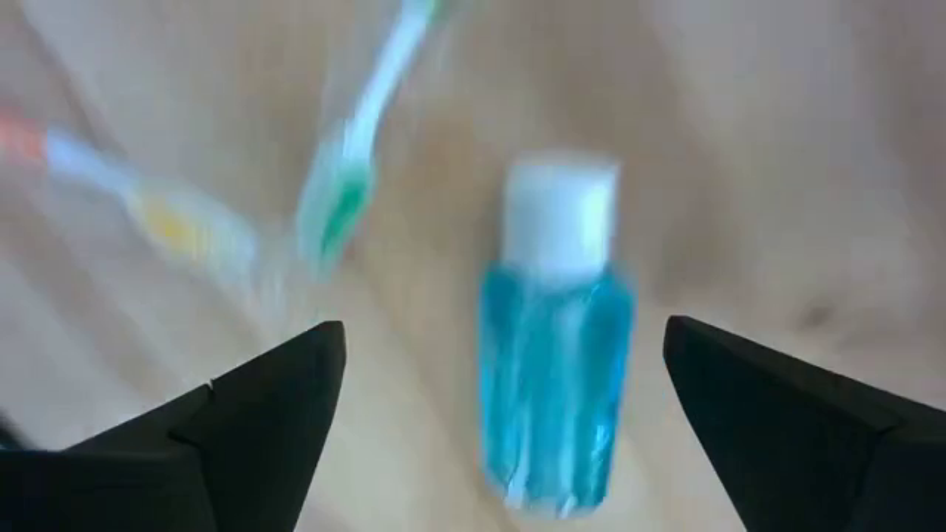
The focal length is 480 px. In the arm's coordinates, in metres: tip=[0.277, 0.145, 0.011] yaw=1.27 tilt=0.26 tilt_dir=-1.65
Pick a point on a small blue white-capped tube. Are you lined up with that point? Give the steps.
Small blue white-capped tube: at (550, 355)
Where the gripper would land: (521, 327)
Error right in the picture ≈ 0.008 m
Error up in the picture ≈ -0.006 m
Picture right, in the arm's axes = (cos(yaw), sin(yaw)) = (cos(1.27), sin(1.27)) = (0.296, 0.955)
Picture up, in the arm's axes = (-sin(yaw), cos(yaw)) = (-0.955, 0.296)
Move = error right × picture right + error up × picture up = 0.008 × (0.296, 0.955) + (-0.006) × (-0.955, 0.296) = (0.008, 0.006) m
Goal = tip + move = (0.277, 0.145) + (0.008, 0.006) = (0.285, 0.151) m
Length of the move = √(0.008² + 0.006²) = 0.010 m
Lined up (within 0.02 m)? 0.010 < 0.02, so yes
